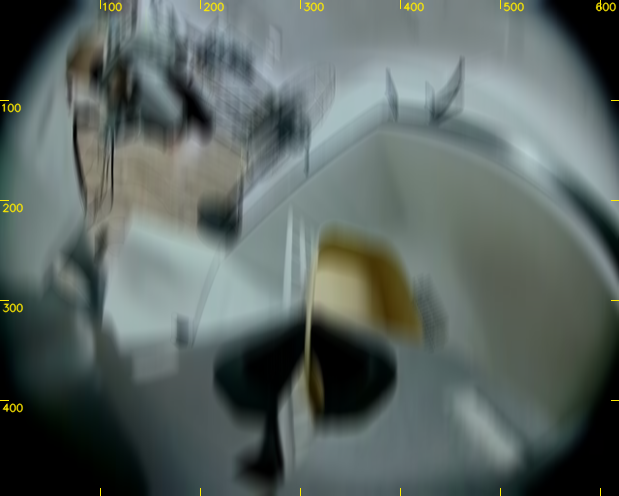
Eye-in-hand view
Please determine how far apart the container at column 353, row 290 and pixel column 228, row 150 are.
2728 millimeters.
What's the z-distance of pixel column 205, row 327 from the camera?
220 millimeters.
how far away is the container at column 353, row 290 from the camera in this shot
160 millimeters.
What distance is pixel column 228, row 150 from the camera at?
1939 millimeters.
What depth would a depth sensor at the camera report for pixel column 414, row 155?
119 millimeters.
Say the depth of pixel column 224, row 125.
2067 millimeters.
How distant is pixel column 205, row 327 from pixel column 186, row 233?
244 millimeters.
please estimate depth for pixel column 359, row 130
164 millimeters.
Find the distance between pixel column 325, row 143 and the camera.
943 millimeters.
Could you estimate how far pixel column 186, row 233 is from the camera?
315 millimeters.
